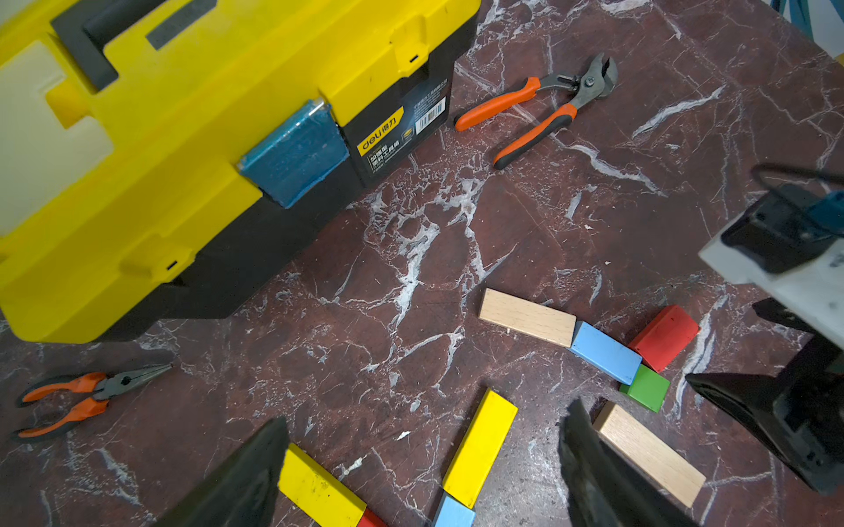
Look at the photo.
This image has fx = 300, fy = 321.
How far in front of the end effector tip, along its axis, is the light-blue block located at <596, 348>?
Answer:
15.4 cm
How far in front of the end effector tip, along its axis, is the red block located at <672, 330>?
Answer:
16.1 cm
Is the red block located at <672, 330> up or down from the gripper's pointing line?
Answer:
down
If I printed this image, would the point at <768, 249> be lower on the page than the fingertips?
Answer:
no
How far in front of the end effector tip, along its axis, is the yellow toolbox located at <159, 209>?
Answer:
9.9 cm
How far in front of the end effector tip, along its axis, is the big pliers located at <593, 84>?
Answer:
32.8 cm
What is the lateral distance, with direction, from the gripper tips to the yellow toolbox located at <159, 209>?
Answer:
left 14.7 cm
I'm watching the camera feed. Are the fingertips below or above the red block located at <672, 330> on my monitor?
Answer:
below
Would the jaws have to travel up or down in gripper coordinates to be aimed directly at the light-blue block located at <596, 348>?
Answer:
down
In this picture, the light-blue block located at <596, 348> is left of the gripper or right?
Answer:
right
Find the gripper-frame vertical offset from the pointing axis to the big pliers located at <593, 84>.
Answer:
up 10.5 cm
